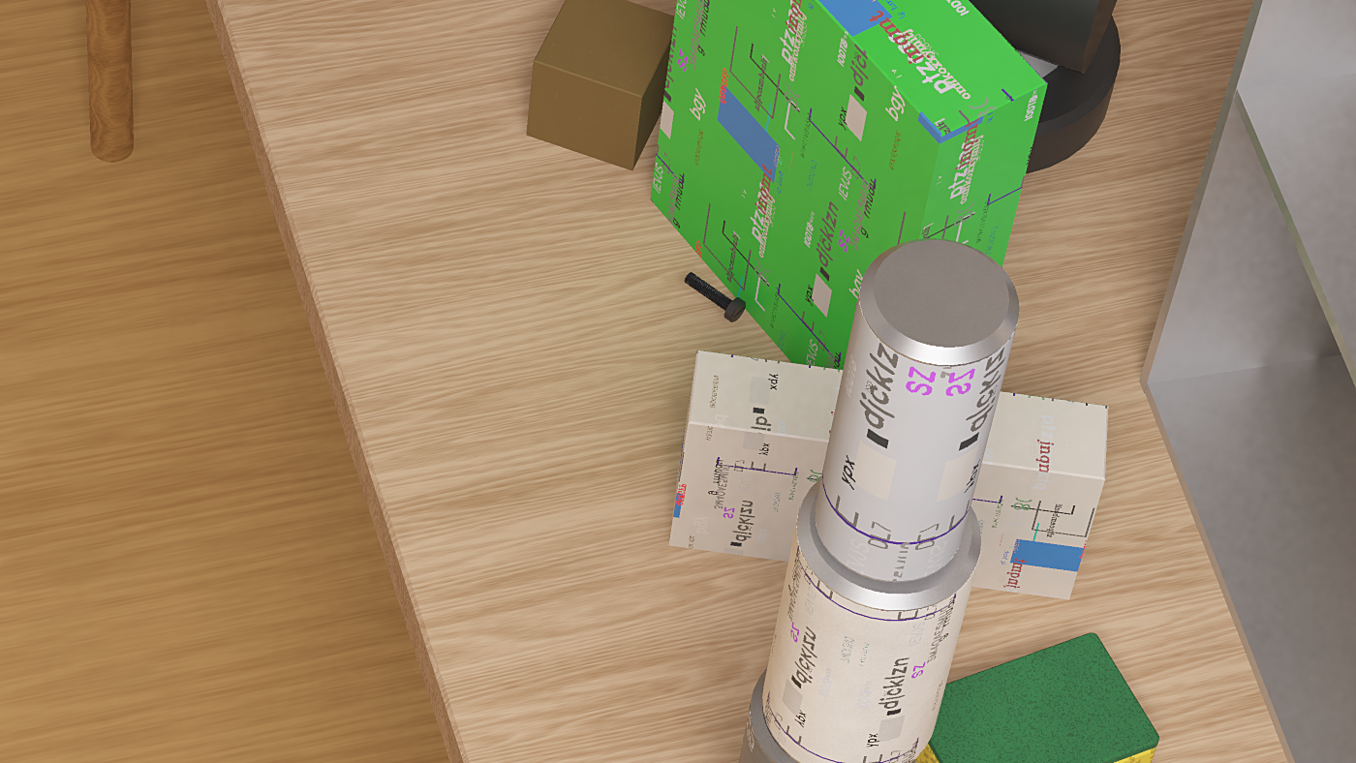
1. From the camera's point of view, which is nearer: the can at (861, 653) or the box at (837, 147)?
the can
2. From the camera's point of view, which is nearer: the surface at (47, 227) or the surface at (1046, 132)?
the surface at (1046, 132)
3. From the camera's point of view, which is nearer: the surface at (925, 146) or the surface at (32, 228)?
the surface at (925, 146)
4. From the camera's point of view, which is nearer: the surface at (1239, 27) or the surface at (298, 566)?
the surface at (1239, 27)
5. Determine whether the cube at (600, 79) is located at a distance greater than 3 m from the camera.
no
6. Tell me how far it is between the surface at (32, 228) and the can at (861, 653). I need it in m.
~1.30 m
